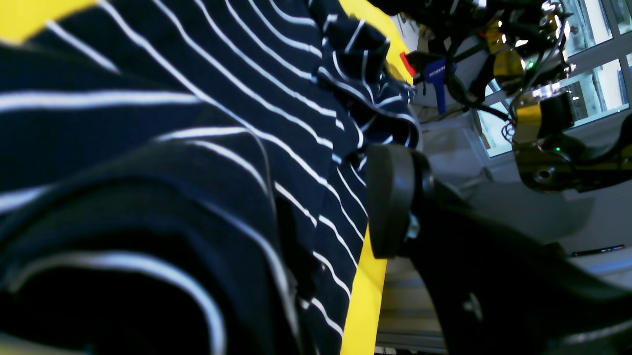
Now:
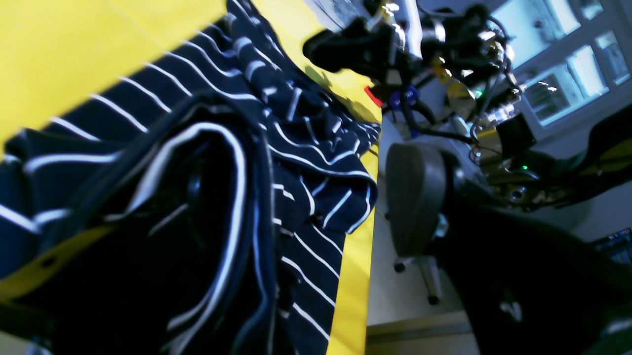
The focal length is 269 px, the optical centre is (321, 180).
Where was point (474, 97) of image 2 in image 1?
[524, 68]
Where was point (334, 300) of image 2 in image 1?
[364, 237]
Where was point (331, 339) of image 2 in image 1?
[359, 270]
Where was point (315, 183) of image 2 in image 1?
[362, 121]
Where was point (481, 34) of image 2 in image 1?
[542, 3]
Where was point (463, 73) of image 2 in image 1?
[517, 42]
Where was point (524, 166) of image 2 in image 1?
[557, 148]
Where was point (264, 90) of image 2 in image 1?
[327, 16]
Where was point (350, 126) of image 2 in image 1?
[391, 81]
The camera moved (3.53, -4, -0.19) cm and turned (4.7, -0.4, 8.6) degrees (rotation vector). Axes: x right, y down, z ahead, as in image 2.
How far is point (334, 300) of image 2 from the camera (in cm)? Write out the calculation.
Match in image 1: (364, 237)
Lens distortion: small
Without the rotation = (364, 237) rotated by (-4.7, 0.4, -8.6) degrees = (377, 253)
Parallax in y = 253 - 300 = -47 px
Pixels from centre = 253 - 180 = 73 px
Depth = (focal length * move down - pixels from centre * move ahead) / parallax = (269 * (-4) - 73 * (-0.19)) / (-47) = (-1076 - (-13.87)) / (-47) = -1062.13 / (-47) = 22.6 cm
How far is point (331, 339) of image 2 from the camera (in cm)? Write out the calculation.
Match in image 1: (359, 270)
Lens distortion: small
Without the rotation = (359, 270) rotated by (-4.7, 0.4, -8.6) degrees = (377, 288)
Parallax in y = 288 - 339 = -51 px
Pixels from centre = 288 - 180 = 108 px
Depth = (focal length * move down - pixels from centre * move ahead) / parallax = (269 * (-4) - 108 * (-0.19)) / (-51) = (-1076 - (-20.52)) / (-51) = -1055.48 / (-51) = 20.7 cm
